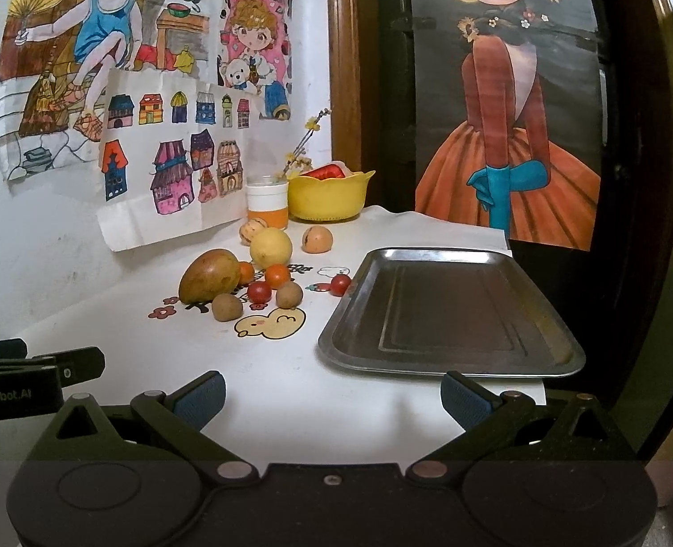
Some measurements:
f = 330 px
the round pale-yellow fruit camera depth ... 41.5cm
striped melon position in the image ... not in frame
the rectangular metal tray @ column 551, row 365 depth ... 19.0cm
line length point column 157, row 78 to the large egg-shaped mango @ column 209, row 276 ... 32.7cm
